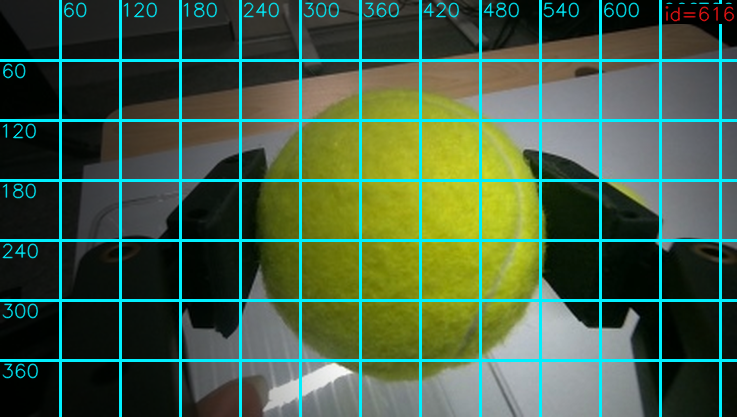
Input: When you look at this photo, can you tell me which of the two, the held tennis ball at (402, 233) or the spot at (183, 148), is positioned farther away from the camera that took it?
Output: the spot at (183, 148)
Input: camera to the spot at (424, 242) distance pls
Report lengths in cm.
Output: 7.7 cm
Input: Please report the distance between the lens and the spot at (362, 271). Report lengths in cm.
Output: 7.9 cm
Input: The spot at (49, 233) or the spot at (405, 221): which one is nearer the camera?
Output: the spot at (405, 221)
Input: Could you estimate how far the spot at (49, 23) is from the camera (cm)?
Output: 142.9 cm
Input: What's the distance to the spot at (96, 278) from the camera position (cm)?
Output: 6.6 cm
